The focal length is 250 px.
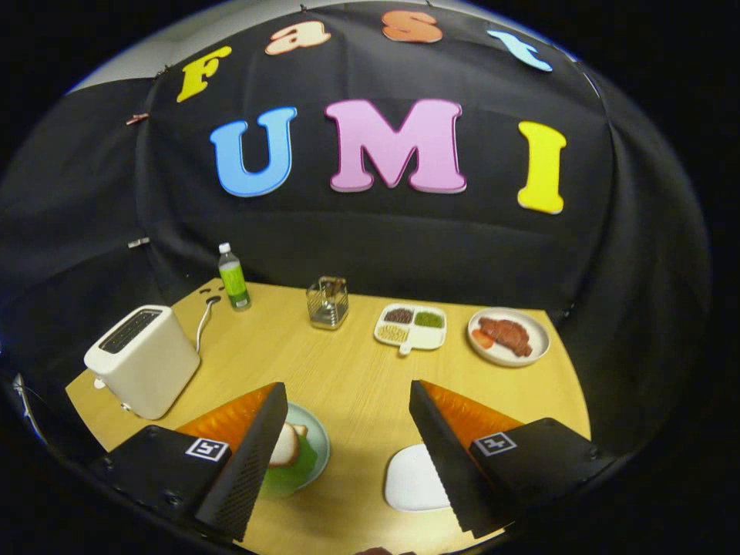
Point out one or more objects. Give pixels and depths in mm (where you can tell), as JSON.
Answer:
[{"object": "divided dish", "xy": [410, 325], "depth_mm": 561}, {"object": "round plate", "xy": [311, 455], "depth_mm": 257}, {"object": "bottle", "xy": [233, 276], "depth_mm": 615}, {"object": "white tray", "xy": [412, 481]}, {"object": "cable", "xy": [205, 317]}, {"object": "toaster", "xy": [142, 359], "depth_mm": 261}]

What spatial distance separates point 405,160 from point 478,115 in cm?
26.3

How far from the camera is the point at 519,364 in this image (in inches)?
16.21

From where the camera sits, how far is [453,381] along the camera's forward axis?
1.355 ft

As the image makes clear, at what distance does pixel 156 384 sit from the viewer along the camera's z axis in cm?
27.7

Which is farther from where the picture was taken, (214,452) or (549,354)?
(549,354)

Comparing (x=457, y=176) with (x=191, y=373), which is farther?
(x=457, y=176)

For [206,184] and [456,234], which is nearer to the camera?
[456,234]

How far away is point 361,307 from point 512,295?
1.561 feet

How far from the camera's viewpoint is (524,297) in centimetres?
70.3

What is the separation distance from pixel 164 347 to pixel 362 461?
0.394 m

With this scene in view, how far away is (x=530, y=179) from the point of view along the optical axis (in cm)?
53.8

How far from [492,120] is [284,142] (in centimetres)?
58.0

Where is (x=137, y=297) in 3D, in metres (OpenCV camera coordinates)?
(-0.980, 0.082, 0.731)

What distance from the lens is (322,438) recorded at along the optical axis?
0.284 meters

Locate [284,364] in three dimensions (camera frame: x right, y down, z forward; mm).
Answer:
(-172, 201, 463)

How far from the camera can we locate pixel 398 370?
451 millimetres

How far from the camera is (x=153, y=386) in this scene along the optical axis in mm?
268
